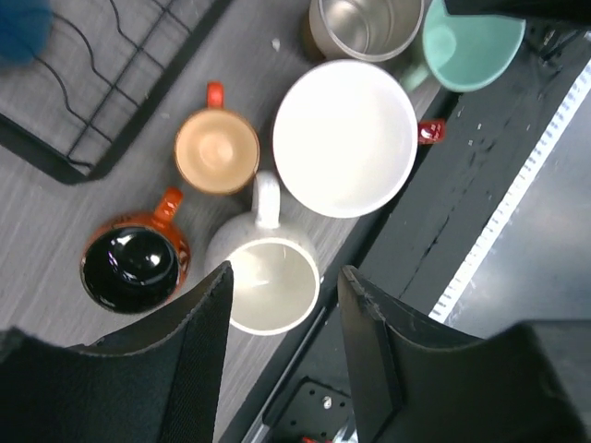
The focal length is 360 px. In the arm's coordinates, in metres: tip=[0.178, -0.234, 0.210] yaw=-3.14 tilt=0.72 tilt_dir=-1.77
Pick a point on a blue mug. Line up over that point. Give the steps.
Blue mug: at (25, 18)
Spot straight below the gripper: (259, 219)
Offset right in the picture ≈ -0.149 m
Offset up in the picture ≈ 0.134 m
Picture right, in the arm's axes = (cos(yaw), sin(yaw)) = (cos(-3.14), sin(-3.14)) = (-1.000, -0.002)
Picture up, in the arm's axes = (-sin(yaw), cos(yaw)) = (0.002, -1.000)
Move = offset right · picture right + offset up · picture up = -0.149 · (-1.000, -0.002) + 0.134 · (0.002, -1.000) = (0.149, -0.134) m
Goal = tip + move = (0.178, -0.234) + (0.149, -0.134) = (0.327, -0.368) m
Distance to move = √(0.149² + (-0.134)²) = 0.200 m
Already lined up (within 0.02 m)? 0.200 ≥ 0.02, so no
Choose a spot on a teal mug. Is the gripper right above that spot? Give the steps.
Teal mug: at (466, 51)
Spot straight below the gripper: (259, 219)
Offset right in the picture ≈ 0.199 m
Offset up in the picture ≈ 0.146 m
Picture right, in the arm's axes = (cos(yaw), sin(yaw)) = (cos(-3.14), sin(-3.14)) = (-1.000, -0.002)
Picture up, in the arm's axes = (-sin(yaw), cos(yaw)) = (0.002, -1.000)
Move = offset right · picture right + offset up · picture up = 0.199 · (-1.000, -0.002) + 0.146 · (0.002, -1.000) = (-0.199, -0.146) m
Goal = tip + move = (0.178, -0.234) + (-0.199, -0.146) = (-0.021, -0.380) m
Distance to move = √((-0.199)² + (-0.146)²) = 0.247 m
Lined up (within 0.02 m)? 0.247 ≥ 0.02, so no
